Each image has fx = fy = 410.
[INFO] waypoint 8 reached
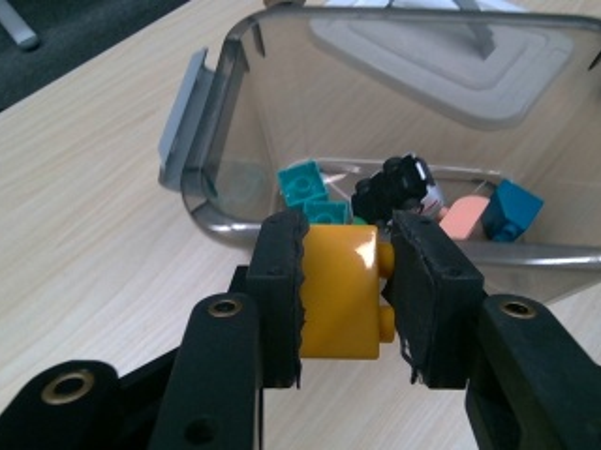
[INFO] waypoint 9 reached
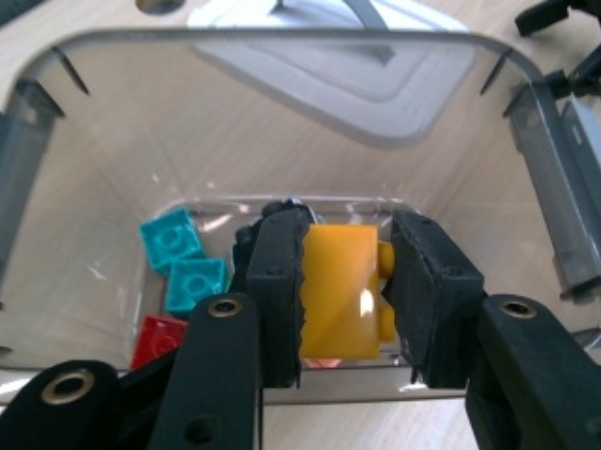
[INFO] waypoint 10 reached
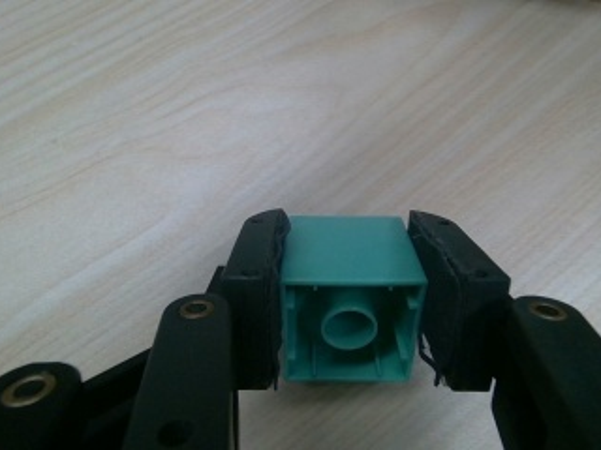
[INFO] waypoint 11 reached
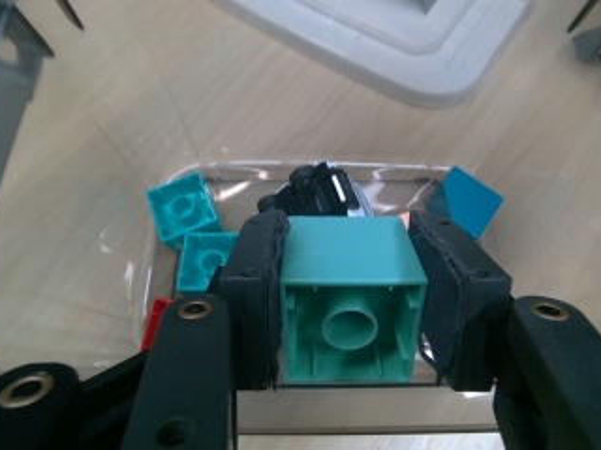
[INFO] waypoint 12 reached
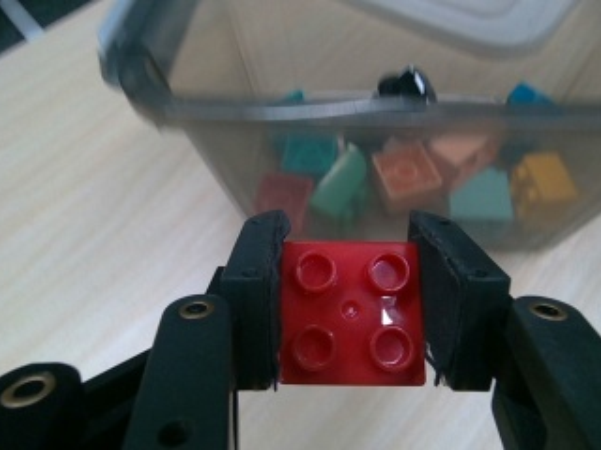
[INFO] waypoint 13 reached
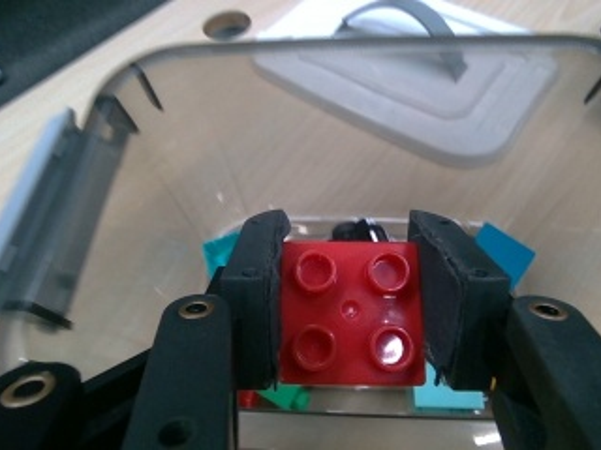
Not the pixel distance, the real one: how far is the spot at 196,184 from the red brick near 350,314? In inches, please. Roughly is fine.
7 inches.

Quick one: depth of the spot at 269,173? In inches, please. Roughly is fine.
10 inches.

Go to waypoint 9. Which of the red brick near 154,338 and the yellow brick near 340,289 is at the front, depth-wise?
The yellow brick.

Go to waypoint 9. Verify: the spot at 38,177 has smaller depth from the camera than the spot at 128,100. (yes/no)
Yes.

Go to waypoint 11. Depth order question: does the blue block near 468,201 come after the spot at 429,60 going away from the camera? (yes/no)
No.

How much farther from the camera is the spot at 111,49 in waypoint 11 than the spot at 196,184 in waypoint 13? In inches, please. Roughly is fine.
2 inches.

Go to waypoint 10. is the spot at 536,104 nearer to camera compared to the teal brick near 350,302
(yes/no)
No.

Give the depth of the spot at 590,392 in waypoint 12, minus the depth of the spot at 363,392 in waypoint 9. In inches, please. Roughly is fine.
-3 inches.

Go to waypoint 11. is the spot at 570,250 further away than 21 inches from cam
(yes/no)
No.

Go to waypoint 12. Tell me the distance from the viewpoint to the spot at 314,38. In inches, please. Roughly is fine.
14 inches.

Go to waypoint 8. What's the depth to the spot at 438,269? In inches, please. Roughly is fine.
3 inches.

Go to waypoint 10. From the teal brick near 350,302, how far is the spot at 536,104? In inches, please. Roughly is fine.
4 inches.

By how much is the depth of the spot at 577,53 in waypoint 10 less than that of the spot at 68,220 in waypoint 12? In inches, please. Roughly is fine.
6 inches.

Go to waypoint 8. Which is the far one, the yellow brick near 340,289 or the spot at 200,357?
The yellow brick near 340,289.

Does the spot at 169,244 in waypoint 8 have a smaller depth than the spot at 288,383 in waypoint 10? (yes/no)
No.

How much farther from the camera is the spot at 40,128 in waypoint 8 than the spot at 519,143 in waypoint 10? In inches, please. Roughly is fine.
10 inches.

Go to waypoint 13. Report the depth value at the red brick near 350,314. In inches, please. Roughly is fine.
4 inches.

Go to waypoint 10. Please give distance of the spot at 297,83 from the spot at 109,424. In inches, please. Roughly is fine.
4 inches.

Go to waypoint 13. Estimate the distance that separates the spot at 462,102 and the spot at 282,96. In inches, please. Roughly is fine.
4 inches.

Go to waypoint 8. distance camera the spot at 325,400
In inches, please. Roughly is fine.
10 inches.

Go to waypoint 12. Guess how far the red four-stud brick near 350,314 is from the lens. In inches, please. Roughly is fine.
4 inches.

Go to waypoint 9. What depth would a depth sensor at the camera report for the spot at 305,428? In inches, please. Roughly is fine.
9 inches.

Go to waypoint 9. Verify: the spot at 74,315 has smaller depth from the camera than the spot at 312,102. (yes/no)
Yes.

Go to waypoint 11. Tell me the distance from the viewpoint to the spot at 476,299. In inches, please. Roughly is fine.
3 inches.

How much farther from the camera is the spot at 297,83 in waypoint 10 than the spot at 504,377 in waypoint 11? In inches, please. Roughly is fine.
3 inches.

